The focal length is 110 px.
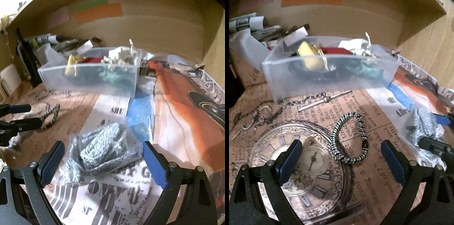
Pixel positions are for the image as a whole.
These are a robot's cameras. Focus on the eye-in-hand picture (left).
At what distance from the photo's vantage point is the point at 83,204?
2.94 inches

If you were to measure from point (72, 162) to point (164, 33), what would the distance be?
0.42 metres

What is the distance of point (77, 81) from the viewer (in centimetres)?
20.8

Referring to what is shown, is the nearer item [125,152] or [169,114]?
[125,152]

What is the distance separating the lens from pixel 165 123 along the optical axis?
0.14 metres

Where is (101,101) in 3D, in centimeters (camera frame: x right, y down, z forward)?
(-2.0, -2.1, 19.8)

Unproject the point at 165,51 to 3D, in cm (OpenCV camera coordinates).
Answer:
(19.4, -21.7, 30.3)

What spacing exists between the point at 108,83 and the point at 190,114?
0.524 ft

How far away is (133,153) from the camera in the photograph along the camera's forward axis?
0.10 m

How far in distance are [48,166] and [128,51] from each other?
0.26m

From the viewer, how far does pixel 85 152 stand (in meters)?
0.10

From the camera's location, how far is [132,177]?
93 millimetres

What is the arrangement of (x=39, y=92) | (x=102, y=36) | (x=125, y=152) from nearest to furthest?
(x=125, y=152) → (x=39, y=92) → (x=102, y=36)

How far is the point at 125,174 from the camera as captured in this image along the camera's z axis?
0.10 metres

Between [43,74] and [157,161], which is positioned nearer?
[157,161]

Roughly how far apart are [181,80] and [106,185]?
0.30 meters

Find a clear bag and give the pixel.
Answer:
(104, 152)

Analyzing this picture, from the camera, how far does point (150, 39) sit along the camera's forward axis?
294mm

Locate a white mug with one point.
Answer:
(10,79)
